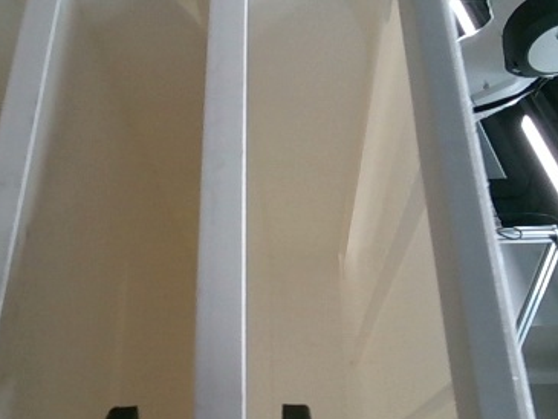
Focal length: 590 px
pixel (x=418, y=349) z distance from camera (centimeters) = 22
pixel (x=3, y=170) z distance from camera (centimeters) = 17
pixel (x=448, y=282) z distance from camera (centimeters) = 16
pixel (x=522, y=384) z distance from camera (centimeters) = 14
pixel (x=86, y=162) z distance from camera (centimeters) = 22
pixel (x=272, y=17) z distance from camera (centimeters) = 24
